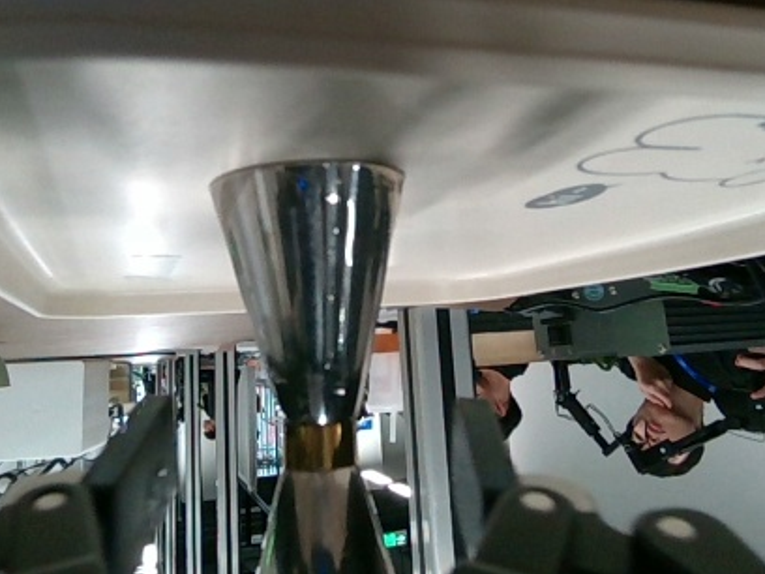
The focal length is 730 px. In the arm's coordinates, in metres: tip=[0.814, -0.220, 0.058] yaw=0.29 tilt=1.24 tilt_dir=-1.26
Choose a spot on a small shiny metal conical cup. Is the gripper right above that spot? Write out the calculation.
Small shiny metal conical cup: pixel (308, 224)
Spot straight below the gripper: (297, 215)
Offset right in the picture ≈ 0.005 m
Offset up in the picture ≈ 0.040 m
Picture right, in the arm's axes = (cos(yaw), sin(yaw)) = (cos(0.29), sin(0.29)) = (0.958, 0.286)
Picture up, in the arm's axes = (-sin(yaw), cos(yaw)) = (-0.286, 0.958)
Move = offset right · picture right + offset up · picture up = 0.005 · (0.958, 0.286) + 0.040 · (-0.286, 0.958) = (-0.007, 0.040) m
Target = tip + move = (0.814, -0.220) + (-0.007, 0.040) = (0.807, -0.180) m
Length of the move = √((-0.007)² + 0.040²) = 0.041 m
Lined up (within 0.02 m)? 0.041 ≥ 0.02, so no
